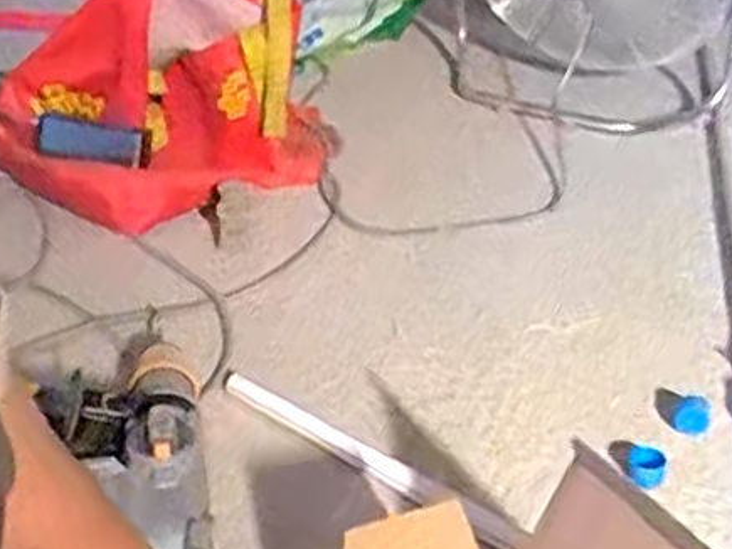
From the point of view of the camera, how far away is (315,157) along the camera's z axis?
51.45 inches

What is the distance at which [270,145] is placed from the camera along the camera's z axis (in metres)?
1.216

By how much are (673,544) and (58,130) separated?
36.93 inches

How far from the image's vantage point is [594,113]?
4.768 feet

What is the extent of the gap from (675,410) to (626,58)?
845 millimetres

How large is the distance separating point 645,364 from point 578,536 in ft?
1.584

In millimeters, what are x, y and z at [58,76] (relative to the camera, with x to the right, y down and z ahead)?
(-372, -239, 1210)

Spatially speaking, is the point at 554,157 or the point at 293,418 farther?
the point at 554,157

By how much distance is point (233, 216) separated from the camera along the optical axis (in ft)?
3.570

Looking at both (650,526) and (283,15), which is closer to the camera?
(650,526)

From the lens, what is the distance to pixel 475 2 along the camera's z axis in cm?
157.3

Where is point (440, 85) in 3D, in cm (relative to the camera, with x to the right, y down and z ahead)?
(12.6, -32.2, 171.0)

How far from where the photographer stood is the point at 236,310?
0.997 metres

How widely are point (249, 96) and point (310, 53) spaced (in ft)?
1.910

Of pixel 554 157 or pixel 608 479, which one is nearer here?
pixel 608 479

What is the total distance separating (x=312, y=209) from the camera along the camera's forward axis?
3.913 ft

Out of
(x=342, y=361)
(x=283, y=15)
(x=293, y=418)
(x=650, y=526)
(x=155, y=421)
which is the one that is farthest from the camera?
(x=283, y=15)

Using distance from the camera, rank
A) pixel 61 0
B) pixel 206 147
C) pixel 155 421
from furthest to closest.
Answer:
pixel 61 0
pixel 206 147
pixel 155 421

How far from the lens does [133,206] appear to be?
1.176 m

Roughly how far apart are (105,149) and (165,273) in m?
0.223

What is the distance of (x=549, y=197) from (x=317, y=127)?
0.331 m

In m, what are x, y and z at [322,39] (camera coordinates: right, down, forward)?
(-0.071, -0.383, 1.637)

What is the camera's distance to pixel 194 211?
3.737 ft
